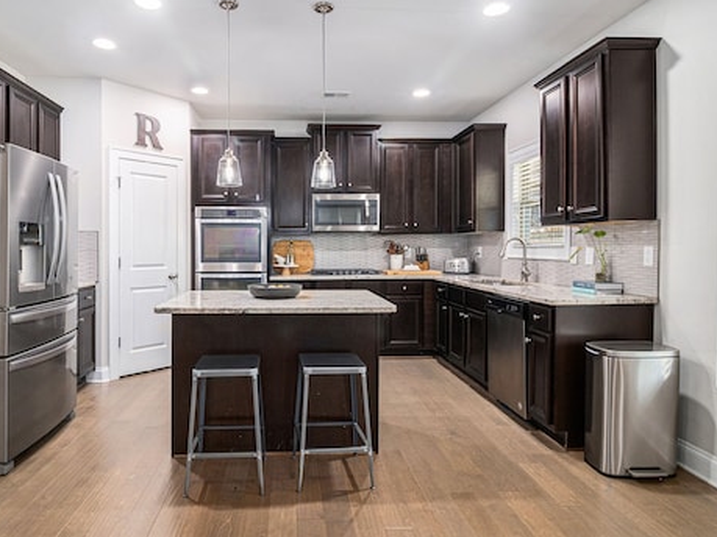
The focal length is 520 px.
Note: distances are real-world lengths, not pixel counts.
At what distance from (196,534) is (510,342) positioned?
2.58m

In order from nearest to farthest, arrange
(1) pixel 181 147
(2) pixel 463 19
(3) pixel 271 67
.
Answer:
(2) pixel 463 19 → (3) pixel 271 67 → (1) pixel 181 147

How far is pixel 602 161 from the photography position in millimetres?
3325

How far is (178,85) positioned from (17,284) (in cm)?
276

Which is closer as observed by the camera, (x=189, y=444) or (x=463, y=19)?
(x=189, y=444)

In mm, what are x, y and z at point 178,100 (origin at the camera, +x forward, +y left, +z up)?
(5234, 1880, 1753)

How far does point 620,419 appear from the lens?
298 centimetres

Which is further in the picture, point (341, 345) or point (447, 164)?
point (447, 164)

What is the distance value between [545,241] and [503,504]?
285 cm

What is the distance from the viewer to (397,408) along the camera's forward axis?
409 centimetres

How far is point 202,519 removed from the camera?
2.32m

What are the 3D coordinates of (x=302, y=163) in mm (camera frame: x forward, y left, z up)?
(5921, 660, 1214)

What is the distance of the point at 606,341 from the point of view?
3.32 meters

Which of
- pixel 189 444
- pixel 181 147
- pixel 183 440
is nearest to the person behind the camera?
pixel 189 444

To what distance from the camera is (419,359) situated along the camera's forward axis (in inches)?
228

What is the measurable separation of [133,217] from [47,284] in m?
1.90

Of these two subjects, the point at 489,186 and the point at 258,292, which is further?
the point at 489,186

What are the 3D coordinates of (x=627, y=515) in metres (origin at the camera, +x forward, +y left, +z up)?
(2.57, -1.23, -1.14)

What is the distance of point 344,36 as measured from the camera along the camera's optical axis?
3758 millimetres

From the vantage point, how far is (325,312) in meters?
2.87

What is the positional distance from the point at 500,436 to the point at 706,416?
44.7 inches

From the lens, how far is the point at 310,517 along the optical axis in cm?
238

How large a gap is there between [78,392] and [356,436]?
103 inches
